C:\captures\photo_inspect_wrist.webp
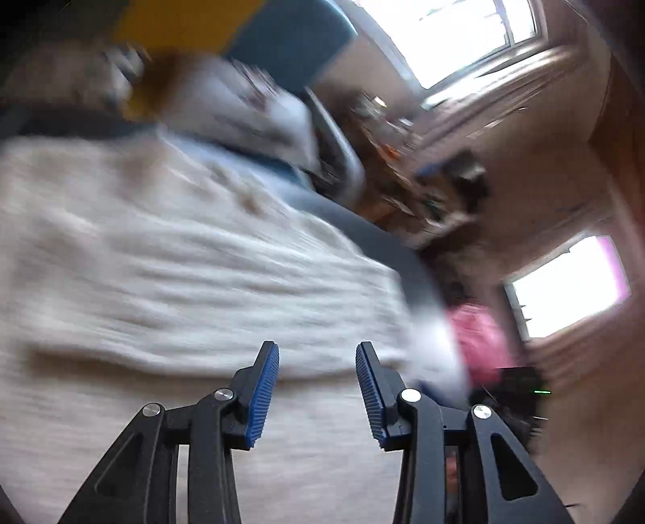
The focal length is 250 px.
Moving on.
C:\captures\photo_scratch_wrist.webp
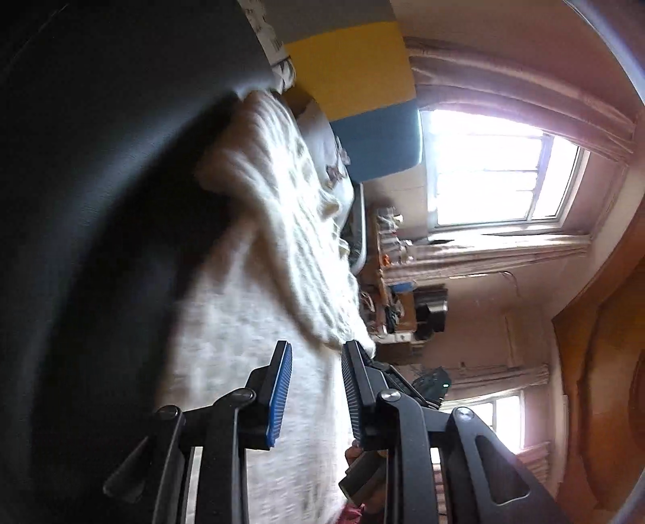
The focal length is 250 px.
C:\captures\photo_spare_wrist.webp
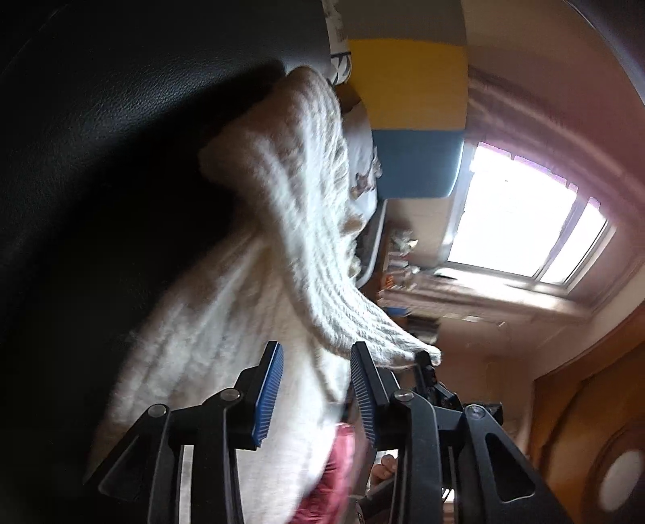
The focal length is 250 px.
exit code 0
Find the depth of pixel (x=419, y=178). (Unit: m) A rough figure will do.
I'd estimate 0.97 meters.
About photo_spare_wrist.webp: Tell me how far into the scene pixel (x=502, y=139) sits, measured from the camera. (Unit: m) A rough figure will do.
0.74 meters, roughly.
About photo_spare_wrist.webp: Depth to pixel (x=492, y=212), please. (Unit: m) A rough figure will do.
1.31 meters from the camera.
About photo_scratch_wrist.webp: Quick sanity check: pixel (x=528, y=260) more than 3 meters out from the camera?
No.
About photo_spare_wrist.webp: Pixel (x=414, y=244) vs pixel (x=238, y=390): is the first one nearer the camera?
No.
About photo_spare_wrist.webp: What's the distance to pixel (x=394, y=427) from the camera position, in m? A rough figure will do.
I'd say 0.07 meters.
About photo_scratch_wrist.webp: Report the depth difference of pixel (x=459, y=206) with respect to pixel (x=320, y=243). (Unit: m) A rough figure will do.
Pixel (x=459, y=206) is farther by 1.31 meters.
